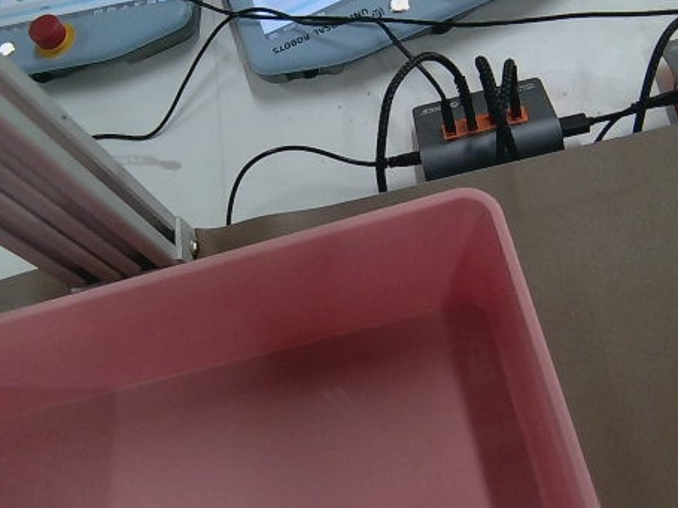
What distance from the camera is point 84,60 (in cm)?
59.2

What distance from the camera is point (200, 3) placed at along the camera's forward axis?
0.580 m

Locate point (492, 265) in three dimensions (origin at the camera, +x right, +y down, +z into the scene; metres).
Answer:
(0.062, 0.005, 0.278)

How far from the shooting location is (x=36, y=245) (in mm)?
328

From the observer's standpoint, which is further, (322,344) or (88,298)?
(322,344)

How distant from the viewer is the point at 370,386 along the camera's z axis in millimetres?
338

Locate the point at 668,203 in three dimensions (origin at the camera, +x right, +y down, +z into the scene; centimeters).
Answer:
(16.2, -2.5, 33.9)

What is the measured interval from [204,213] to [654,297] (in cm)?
33.2

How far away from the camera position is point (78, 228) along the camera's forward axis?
1.036 feet

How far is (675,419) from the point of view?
0.301 meters

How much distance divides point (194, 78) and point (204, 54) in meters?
0.025

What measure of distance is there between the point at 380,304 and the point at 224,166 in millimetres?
265

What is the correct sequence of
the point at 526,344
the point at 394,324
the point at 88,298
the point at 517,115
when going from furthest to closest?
the point at 517,115, the point at 394,324, the point at 88,298, the point at 526,344

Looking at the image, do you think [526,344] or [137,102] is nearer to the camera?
[526,344]

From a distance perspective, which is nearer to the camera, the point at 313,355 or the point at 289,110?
the point at 313,355

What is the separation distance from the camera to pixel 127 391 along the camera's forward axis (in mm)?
368

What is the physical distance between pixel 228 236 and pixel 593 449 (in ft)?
0.699

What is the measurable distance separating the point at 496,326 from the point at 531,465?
0.062m

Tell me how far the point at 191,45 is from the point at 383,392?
401mm

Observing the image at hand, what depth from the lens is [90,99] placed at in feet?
2.007

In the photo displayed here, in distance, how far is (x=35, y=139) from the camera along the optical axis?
256 mm

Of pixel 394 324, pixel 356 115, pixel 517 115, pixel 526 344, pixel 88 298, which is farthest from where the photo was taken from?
pixel 356 115

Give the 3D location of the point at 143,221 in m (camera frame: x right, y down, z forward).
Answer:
(-0.094, -0.016, 0.333)
